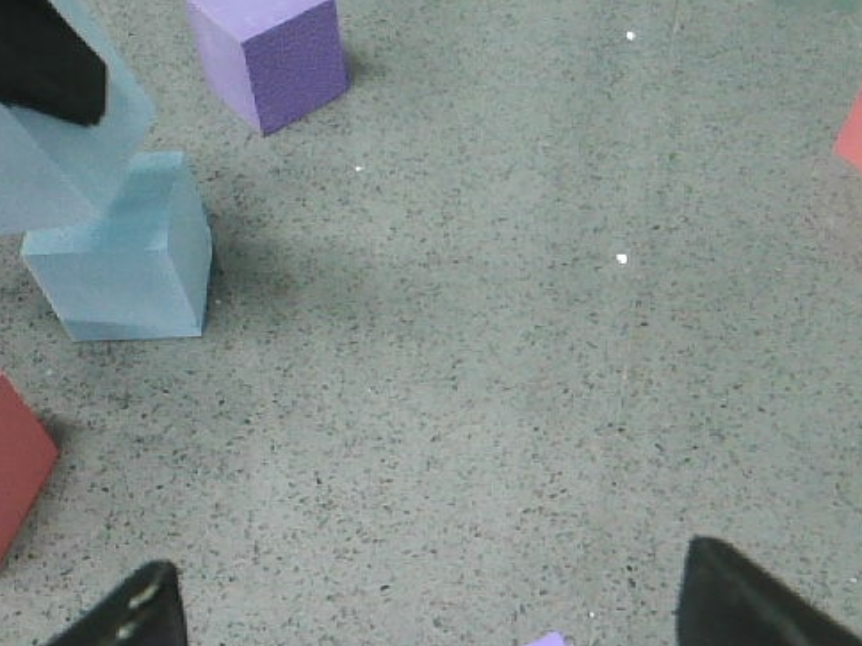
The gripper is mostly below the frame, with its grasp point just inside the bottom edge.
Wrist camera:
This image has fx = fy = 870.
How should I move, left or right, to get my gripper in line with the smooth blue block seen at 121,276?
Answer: left
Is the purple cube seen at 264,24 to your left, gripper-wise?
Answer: yes
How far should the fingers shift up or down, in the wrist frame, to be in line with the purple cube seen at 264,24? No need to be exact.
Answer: up 82 mm
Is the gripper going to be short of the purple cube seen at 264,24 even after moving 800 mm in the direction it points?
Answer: no
